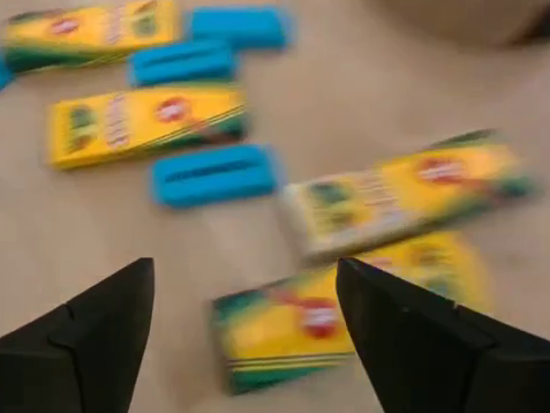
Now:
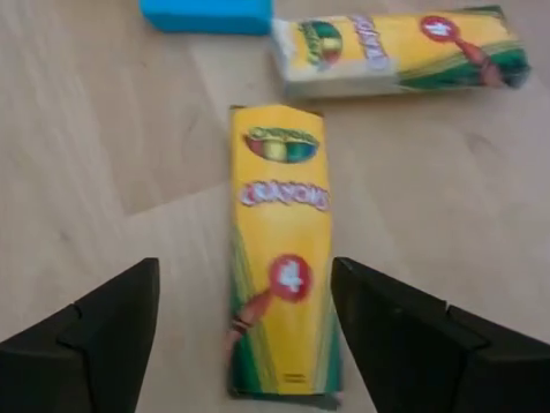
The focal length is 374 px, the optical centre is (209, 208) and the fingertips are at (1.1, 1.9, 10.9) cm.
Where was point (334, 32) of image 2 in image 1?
[342, 194]
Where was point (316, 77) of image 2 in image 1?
[334, 244]
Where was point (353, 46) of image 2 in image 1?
[363, 207]
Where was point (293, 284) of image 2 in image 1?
out of view
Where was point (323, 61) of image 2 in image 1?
[338, 227]
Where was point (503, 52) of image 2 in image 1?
[507, 181]
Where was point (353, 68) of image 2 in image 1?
[368, 228]
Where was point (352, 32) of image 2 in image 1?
[358, 192]
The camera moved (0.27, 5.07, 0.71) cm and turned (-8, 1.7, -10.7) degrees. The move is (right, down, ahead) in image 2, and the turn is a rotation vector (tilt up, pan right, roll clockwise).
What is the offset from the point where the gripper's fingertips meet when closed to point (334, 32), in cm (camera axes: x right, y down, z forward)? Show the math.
In image 1: (342, 194)
Lens distortion: small
Corrected for the turn = (342, 194) rotated by (8, -1.7, 10.7) degrees = (336, 166)
Shift in y = 166 - 32 = 134 px
Pixels from centre = 166 - 208 = -42 px
Depth = (focal length * move down - pixels from centre * move ahead) / shift = (374 * 5.07 - (-42) * 0.71) / 134 = (1896.18 - (-29.82)) / 134 = 1926 / 134 = 14.4 cm
Right of the camera = (x - centre x) * depth / focal length = (334 - 209) * 14.4 / 374 = 4.8 cm
Down from the camera = (y - centre y) * depth / focal length = (32 - 208) * 14.4 / 374 = -6.8 cm
From the fingertips = (right, down, depth) - fingertips = (4.8, -6.8, 14.4) - (1.1, 1.9, 10.9) = (3.7, -8.7, 3.5) cm
Between the fingers? no
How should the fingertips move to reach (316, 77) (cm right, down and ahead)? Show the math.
In image 1: (334, 244)
Lens distortion: small
Corrected for the turn = (334, 244) rotated by (8, -1.7, 10.7) degrees = (317, 213)
Shift in y = 213 - 77 = 136 px
Pixels from centre = 213 - 208 = 5 px
Depth = (focal length * move down - pixels from centre * move ahead) / shift = (374 * 5.07 - 5 * 0.71) / 136 = (1896.18 - 3.55) / 136 = 1892.63 / 136 = 13.9 cm
Right of the camera = (x - centre x) * depth / focal length = (316 - 209) * 13.9 / 374 = 4.0 cm
Down from the camera = (y - centre y) * depth / focal length = (77 - 208) * 13.9 / 374 = -4.9 cm
From the fingertips = (right, down, depth) - fingertips = (4.0, -4.9, 13.9) - (1.1, 1.9, 10.9) = (2.9, -6.8, 3.0) cm
Between the fingers? no
